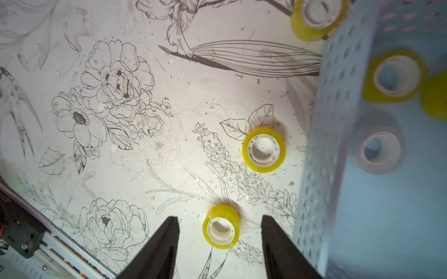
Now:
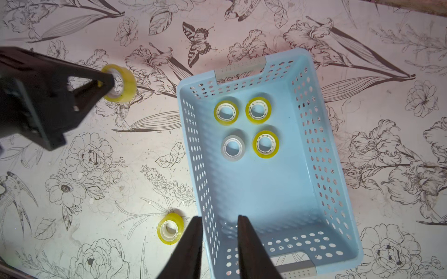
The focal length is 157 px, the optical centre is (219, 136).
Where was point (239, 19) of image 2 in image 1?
out of view
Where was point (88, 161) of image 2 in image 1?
[114, 88]
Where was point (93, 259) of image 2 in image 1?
[108, 219]
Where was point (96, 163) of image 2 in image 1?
[126, 95]
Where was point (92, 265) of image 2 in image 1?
[107, 225]
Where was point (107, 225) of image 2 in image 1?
[131, 187]
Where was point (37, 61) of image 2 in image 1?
moved
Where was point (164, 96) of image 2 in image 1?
[267, 7]
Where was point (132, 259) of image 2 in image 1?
hidden
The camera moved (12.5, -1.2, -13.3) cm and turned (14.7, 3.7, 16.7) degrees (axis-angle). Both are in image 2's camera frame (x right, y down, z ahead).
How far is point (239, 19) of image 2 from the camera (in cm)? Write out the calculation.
Same point in image 1: out of view, so can't triangulate
Depth by eye ≈ 33.2 cm
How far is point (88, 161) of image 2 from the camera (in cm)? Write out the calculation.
Same point in image 1: (114, 88)
Lens distortion: small
Corrected for the turn = (114, 88) rotated by (-14.7, -3.7, -16.7) degrees = (97, 162)
Disparity in x = 97 - 88 = 9 px, too small to triangulate
Depth by eye ≈ 34.2 cm
